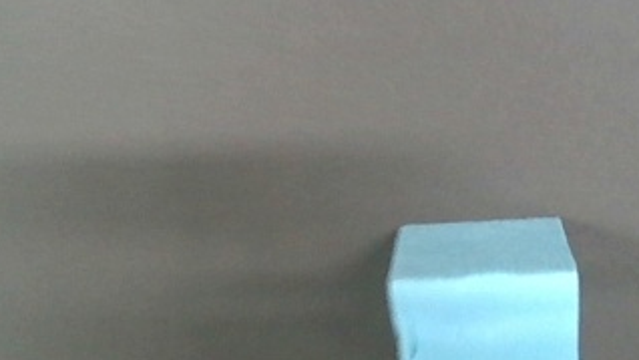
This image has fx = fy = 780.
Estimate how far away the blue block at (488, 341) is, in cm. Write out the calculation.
Physical span ≈ 5.4 cm
Edge pixels: (398, 344), (576, 340)
Span in the image = sqrt((576 - 398)^2 + (344 - 340)^2) = 178 px
Distance from the camera = focal length * physical span / span in the image = 780 * 5.4 / 178 = 23.7 cm
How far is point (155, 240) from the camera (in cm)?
30.6
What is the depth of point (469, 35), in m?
0.282
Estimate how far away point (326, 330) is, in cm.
30.8
